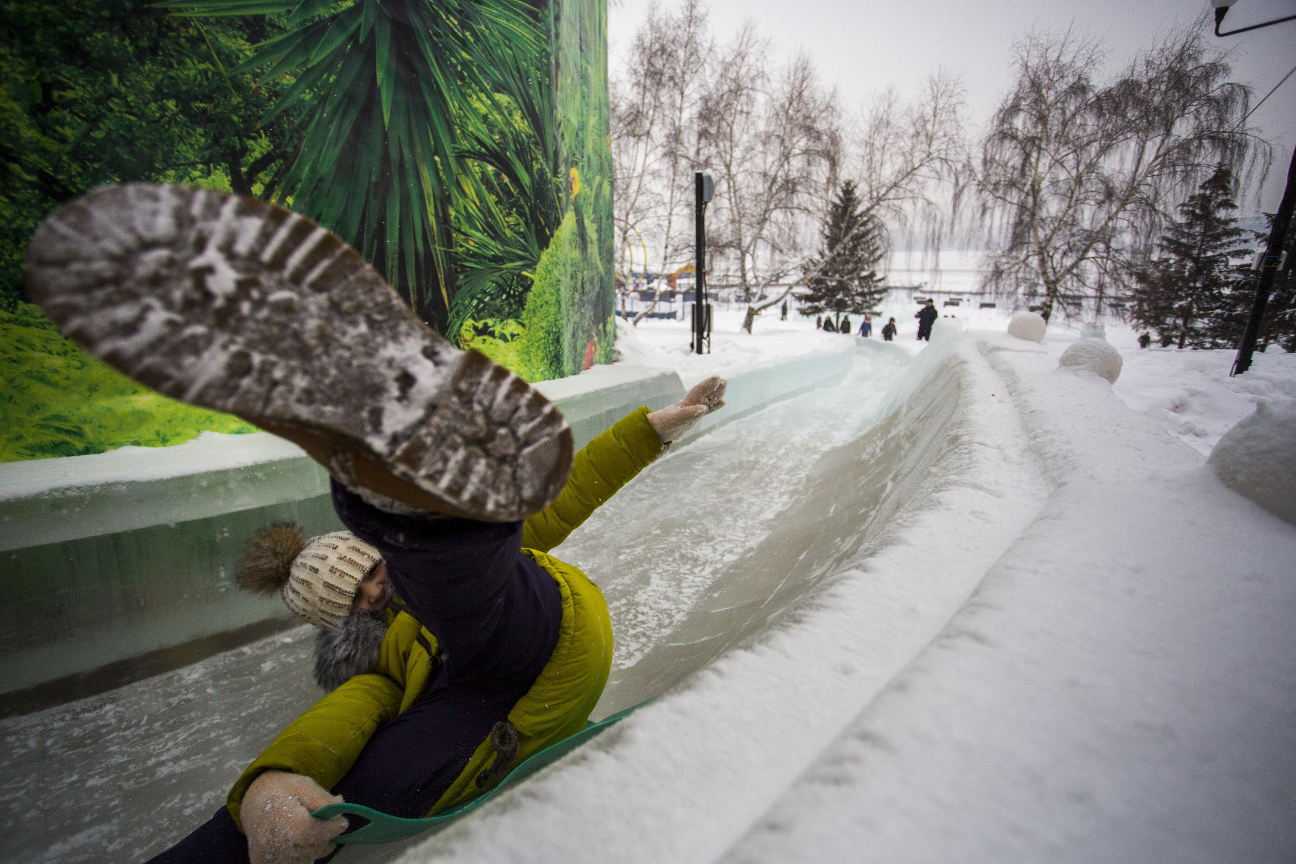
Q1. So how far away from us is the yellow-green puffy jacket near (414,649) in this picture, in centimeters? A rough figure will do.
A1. 114 centimeters.

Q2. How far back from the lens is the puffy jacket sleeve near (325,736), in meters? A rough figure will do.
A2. 0.98 meters.

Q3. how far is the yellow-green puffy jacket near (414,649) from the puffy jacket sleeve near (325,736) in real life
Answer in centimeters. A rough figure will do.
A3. 19 centimeters.

